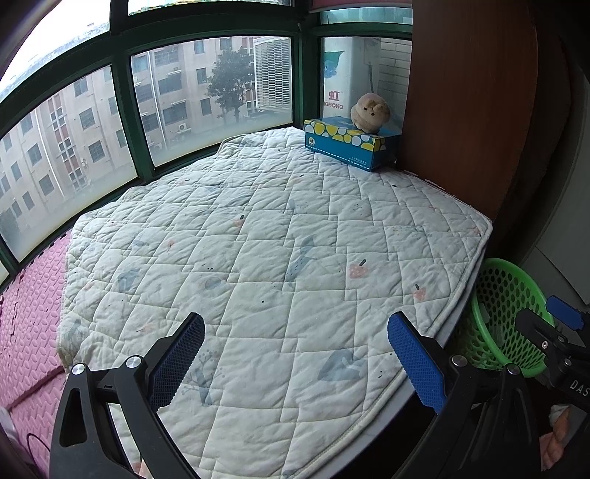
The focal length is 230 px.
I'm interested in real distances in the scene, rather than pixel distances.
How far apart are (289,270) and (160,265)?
0.206 m

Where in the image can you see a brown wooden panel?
(468,110)

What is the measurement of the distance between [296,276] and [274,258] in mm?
45

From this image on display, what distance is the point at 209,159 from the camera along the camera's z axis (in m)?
0.606

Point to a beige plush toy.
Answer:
(369,116)

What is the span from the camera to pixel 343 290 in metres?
0.277

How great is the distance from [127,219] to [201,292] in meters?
0.319

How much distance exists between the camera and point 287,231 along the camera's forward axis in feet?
1.181

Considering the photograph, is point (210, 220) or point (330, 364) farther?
point (210, 220)

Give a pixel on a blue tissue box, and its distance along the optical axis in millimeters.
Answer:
[350,145], 489 millimeters

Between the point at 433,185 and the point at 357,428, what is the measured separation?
535mm

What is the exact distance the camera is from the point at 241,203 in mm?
423

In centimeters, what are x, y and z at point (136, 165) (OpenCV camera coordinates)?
(-46.2, -24.8, 51.4)

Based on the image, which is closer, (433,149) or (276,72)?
(433,149)

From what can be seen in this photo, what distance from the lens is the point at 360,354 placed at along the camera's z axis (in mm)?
216

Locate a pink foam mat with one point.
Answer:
(26, 317)

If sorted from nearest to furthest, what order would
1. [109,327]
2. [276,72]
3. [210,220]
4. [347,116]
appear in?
1. [109,327]
2. [210,220]
3. [276,72]
4. [347,116]

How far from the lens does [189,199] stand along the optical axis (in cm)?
44.9

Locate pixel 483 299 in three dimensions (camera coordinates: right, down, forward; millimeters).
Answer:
(458, 118, 398)

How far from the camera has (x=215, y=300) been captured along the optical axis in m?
0.271

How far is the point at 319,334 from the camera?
0.775 ft
